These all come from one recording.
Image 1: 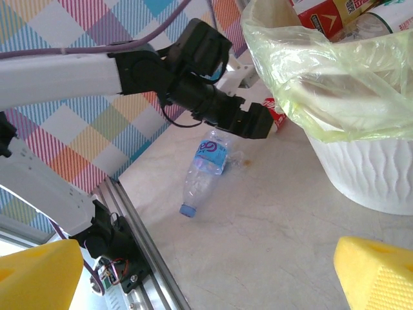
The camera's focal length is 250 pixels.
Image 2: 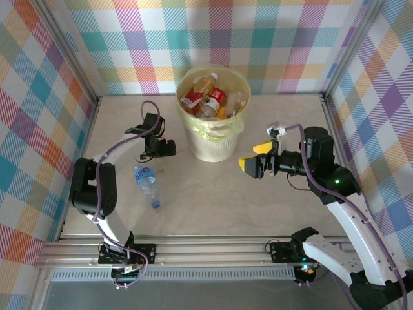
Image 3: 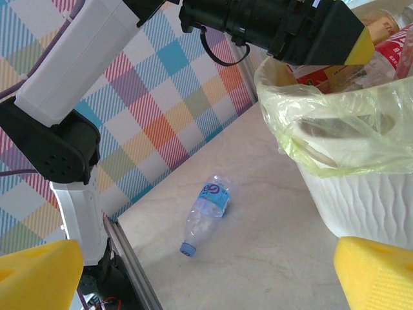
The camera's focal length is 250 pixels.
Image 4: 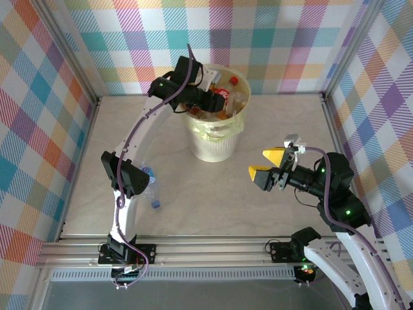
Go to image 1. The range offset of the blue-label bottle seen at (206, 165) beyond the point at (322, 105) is 329 millimetres.
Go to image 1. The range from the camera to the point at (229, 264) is 436 millimetres.
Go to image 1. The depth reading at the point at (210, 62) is 361 millimetres.
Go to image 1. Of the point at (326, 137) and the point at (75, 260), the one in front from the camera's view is the point at (75, 260).
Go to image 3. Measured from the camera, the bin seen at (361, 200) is 313 millimetres away.
